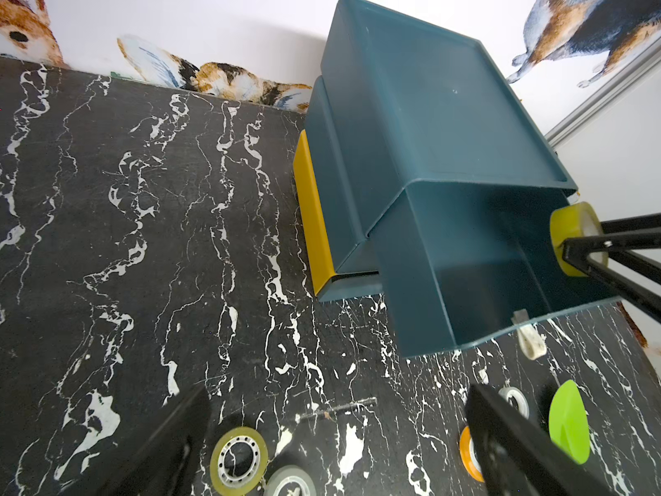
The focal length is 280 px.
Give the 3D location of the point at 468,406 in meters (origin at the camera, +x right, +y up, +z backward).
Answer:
(0.051, -0.054, -0.101)

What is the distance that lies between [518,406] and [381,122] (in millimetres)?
409

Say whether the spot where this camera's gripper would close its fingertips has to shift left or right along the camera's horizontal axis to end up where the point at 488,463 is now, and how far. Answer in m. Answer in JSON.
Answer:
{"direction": "right", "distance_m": 0.047}

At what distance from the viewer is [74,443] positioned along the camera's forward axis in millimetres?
237

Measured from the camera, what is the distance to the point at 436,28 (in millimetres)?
288

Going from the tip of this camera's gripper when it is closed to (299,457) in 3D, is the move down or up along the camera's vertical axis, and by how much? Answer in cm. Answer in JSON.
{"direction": "down", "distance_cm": 14.6}

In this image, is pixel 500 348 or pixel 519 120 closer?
pixel 519 120

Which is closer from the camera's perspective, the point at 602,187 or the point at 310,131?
the point at 310,131

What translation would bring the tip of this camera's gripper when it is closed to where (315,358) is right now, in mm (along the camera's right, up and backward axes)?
(-21, -71, -228)

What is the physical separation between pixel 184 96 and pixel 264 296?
0.318m

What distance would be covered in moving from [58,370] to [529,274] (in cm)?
44.5

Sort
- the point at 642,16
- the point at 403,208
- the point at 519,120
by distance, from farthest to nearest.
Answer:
the point at 642,16, the point at 519,120, the point at 403,208

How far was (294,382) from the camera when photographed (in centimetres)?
30.7

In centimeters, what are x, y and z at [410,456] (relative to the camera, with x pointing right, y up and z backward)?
(9.0, -21.9, -31.2)

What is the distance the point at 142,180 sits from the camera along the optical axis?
1.144ft

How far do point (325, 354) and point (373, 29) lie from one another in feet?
1.042

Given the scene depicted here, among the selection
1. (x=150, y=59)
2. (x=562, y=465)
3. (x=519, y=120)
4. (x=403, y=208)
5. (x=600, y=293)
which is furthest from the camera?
(x=150, y=59)

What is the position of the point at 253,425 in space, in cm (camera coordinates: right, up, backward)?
(-7.6, -16.3, -28.0)

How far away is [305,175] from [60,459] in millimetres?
331

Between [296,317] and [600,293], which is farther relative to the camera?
[296,317]

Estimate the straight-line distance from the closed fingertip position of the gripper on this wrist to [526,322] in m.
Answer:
0.162

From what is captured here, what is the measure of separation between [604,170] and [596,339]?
0.387 m

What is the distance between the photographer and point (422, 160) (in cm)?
18.8

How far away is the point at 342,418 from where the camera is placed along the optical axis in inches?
12.07

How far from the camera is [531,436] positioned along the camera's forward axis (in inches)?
2.79

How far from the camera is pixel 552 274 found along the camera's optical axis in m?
0.259

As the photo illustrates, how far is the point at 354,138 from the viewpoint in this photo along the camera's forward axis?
241 mm
